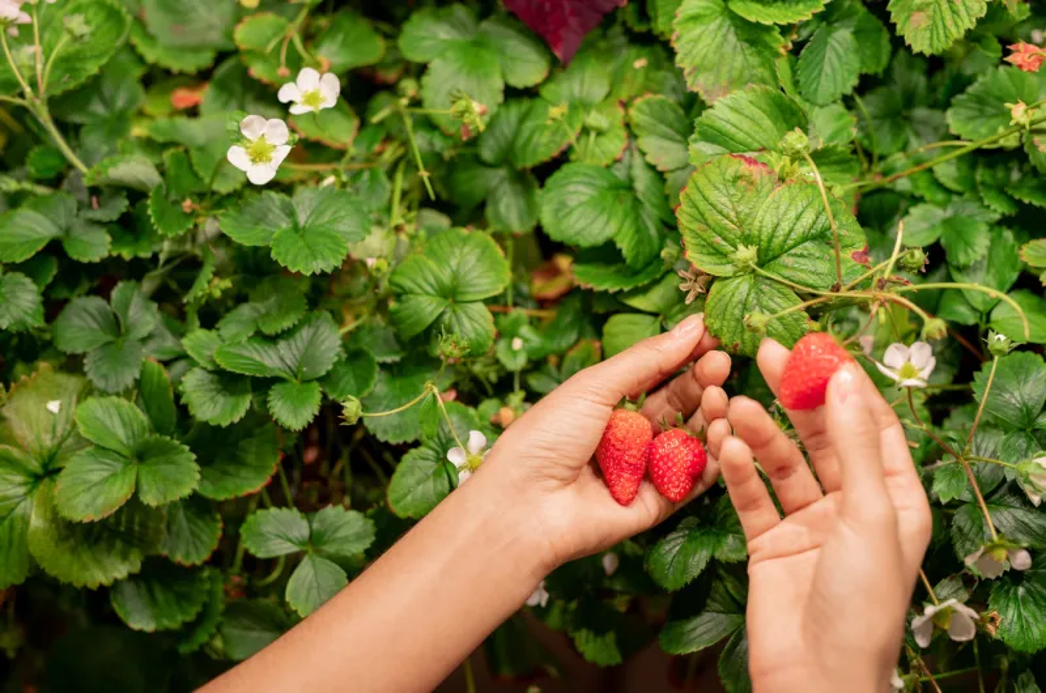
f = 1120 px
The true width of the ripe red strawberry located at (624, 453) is 23 mm.
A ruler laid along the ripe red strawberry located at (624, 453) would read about 43 mm.
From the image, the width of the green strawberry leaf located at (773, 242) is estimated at 87 mm.
